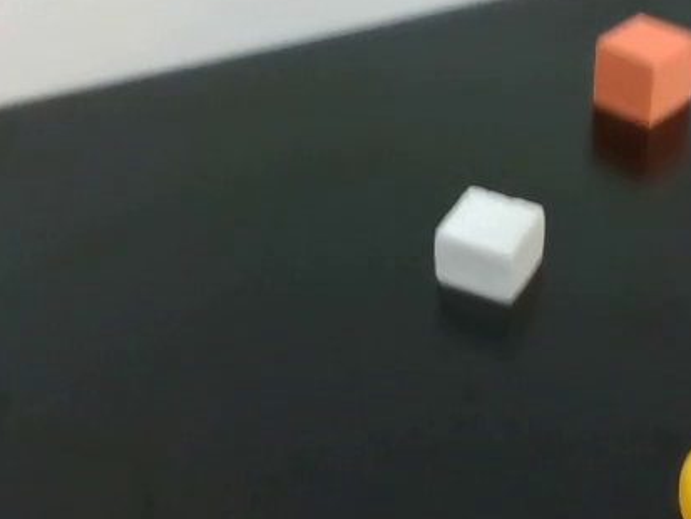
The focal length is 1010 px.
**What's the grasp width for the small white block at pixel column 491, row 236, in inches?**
1.8 inches

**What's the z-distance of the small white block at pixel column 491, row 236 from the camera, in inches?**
15.9 inches

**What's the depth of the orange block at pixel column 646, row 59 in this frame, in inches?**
19.7 inches

